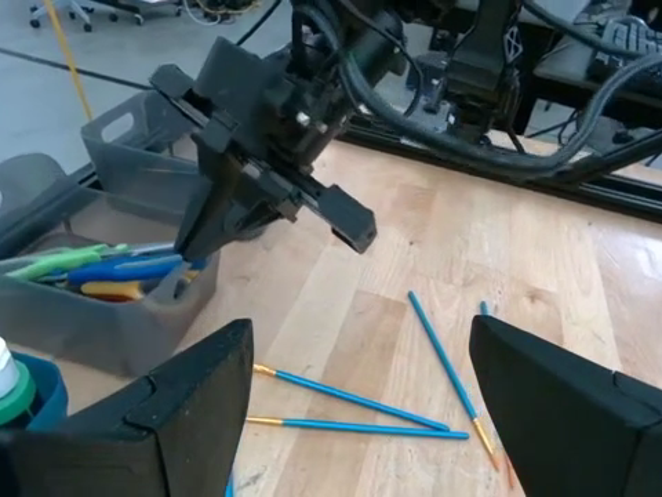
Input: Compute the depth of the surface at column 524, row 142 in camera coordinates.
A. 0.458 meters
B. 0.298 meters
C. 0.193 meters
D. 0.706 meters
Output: D
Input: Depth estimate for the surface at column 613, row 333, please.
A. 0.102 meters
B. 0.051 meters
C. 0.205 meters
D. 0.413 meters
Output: D
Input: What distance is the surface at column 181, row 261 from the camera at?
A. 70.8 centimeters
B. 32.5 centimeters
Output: B
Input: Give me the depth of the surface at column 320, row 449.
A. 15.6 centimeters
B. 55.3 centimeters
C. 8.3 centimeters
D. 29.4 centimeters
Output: D
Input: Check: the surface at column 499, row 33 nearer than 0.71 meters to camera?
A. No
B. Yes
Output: B
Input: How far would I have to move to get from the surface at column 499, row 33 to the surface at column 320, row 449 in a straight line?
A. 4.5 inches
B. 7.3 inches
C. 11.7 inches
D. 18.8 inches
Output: D
